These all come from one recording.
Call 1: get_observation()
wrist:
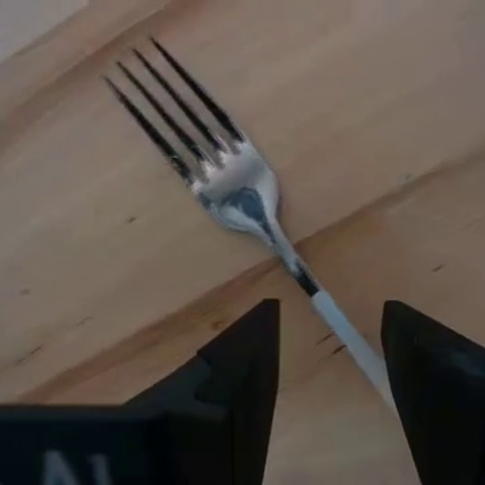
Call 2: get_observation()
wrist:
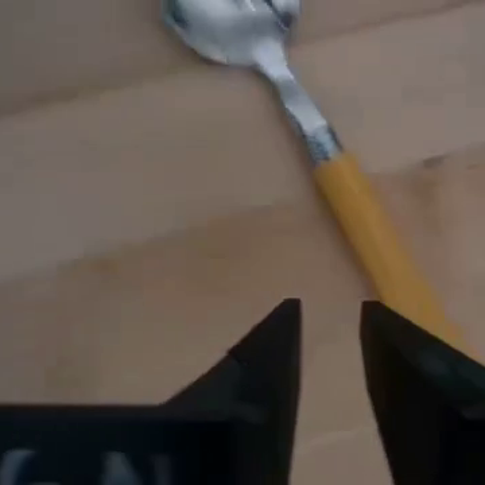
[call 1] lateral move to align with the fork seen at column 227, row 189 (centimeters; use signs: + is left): 3.0
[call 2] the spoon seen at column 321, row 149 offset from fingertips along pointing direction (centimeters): 5.8
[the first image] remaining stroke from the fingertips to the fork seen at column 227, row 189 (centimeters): 2.5
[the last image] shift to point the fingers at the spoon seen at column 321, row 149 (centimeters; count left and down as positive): 0.2, -3.6
